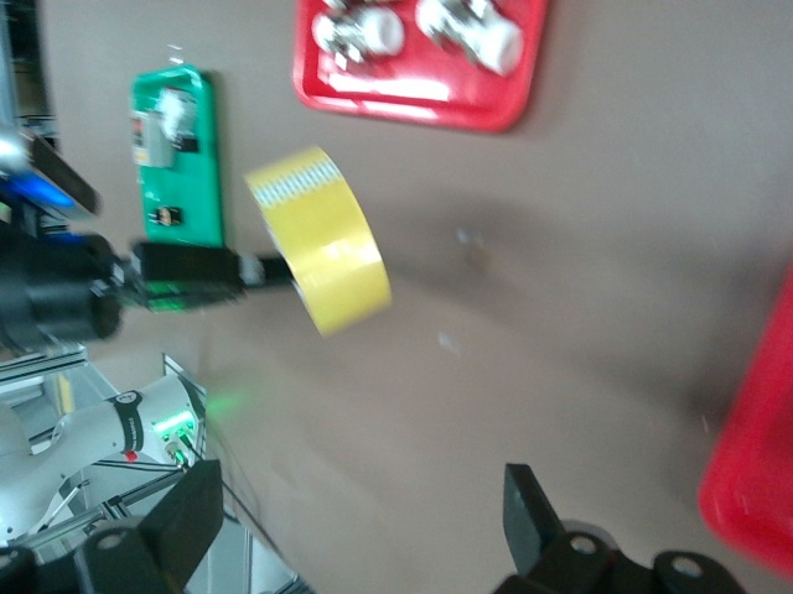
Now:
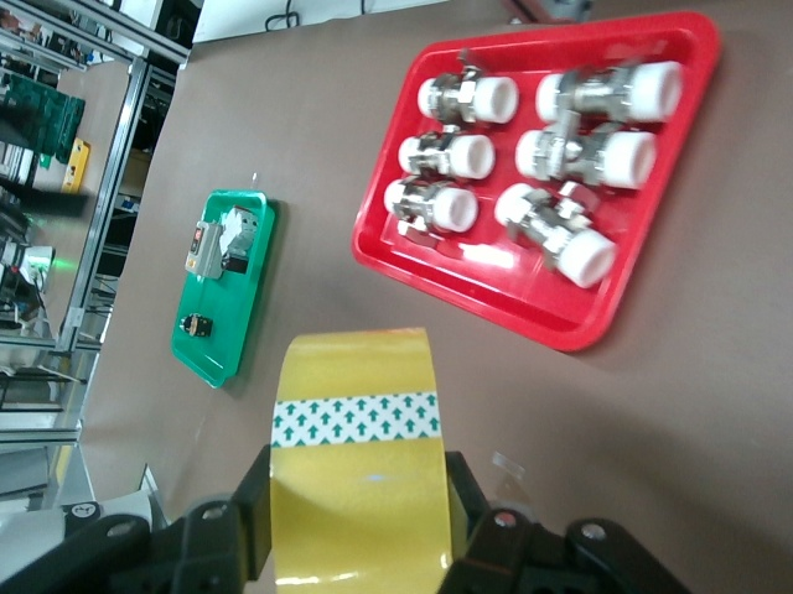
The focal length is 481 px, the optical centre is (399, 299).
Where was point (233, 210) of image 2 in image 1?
[166, 92]
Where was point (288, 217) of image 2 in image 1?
[224, 85]
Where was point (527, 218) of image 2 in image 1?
[446, 22]
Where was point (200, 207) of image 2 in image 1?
[124, 101]
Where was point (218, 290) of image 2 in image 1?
[176, 177]
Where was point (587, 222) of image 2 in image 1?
[495, 11]
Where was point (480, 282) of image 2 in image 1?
[416, 95]
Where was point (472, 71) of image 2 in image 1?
out of view
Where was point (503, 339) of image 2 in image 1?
[447, 139]
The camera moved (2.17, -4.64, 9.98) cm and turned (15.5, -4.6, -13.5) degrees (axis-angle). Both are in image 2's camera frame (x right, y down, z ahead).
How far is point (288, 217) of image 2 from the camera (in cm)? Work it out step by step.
In image 1: (224, 85)
Lens distortion: small
Corrected for the turn = (224, 85) rotated by (-15.5, 4.6, 13.5) degrees = (313, 203)
Disparity in x = 313 − 288 = 25 px
Pixels from centre = 313 − 399 = -86 px
Depth = (focal length × move right − pixels from centre × move ahead) / disparity = (481 × 2.17 − (-86) × 9.98) / 25 = (1043.77 − (-858.28)) / 25 = 1902.05 / 25 = 76.1 cm
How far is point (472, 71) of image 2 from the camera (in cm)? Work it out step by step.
In image 1: out of view, so can't triangulate
Depth by eye ≈ 46.5 cm
